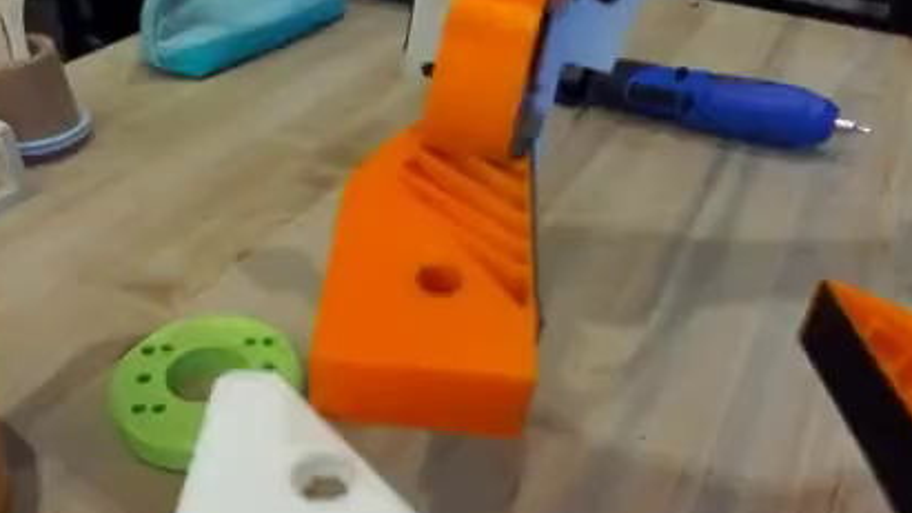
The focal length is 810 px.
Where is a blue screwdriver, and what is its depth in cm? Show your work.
Position in the image: (751, 112)
Opposite edges: (590, 84), (868, 130)
Apparent span = √((868 − 590)² + (130 − 84)²) = 282 px
Real span ≈ 22.3 cm
Distance from the camera = focal length × real span ÷ apparent span = 810 × 22.3 ÷ 282 = 64.1 cm
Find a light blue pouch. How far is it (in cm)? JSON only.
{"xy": [218, 25], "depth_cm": 68.3}
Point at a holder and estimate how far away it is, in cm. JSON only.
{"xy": [25, 92], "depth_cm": 54.2}
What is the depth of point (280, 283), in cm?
46.6
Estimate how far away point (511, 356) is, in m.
0.13
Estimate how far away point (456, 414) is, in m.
0.13
